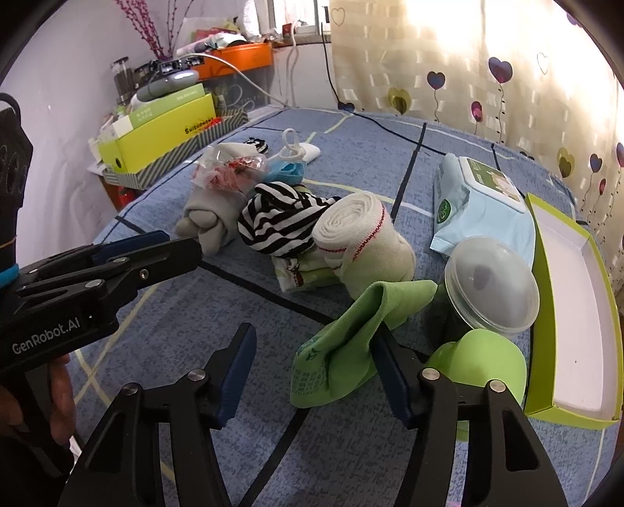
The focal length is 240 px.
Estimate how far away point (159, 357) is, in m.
0.15
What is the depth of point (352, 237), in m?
0.12
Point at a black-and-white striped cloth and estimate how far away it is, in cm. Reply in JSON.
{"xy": [278, 218], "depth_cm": 15.6}
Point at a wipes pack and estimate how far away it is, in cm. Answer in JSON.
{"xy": [475, 199], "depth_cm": 14.9}
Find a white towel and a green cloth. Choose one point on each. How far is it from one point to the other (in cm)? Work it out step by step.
White towel: pixel (358, 240), depth ≈ 11.5 cm
Green cloth: pixel (332, 363), depth ≈ 11.1 cm
Offset in the image plane ≈ 6.2 cm
Depth offset = 11.5 - 11.1 = 0.4 cm
Distance = √(offset in the image plane² + depth offset²) = √(6.2² + 0.4²) = 6.2 cm
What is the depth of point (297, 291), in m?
0.17
